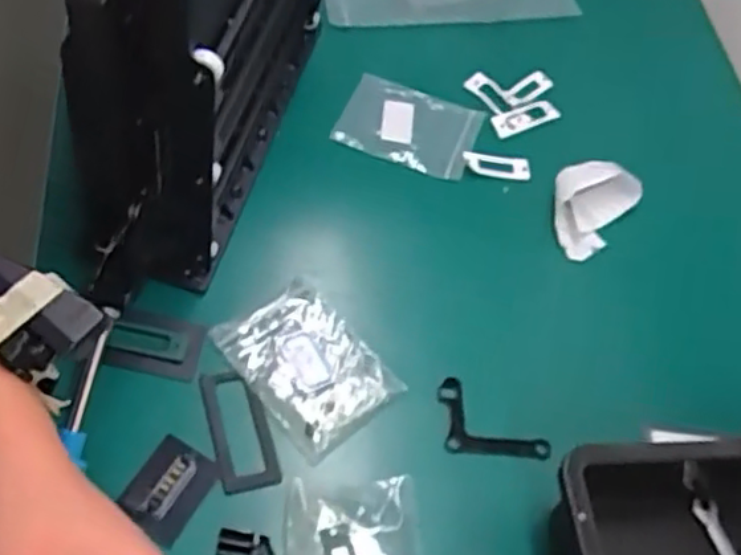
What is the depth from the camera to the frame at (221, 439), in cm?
62.5
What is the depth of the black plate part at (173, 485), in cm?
57.3
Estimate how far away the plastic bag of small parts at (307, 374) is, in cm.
64.7
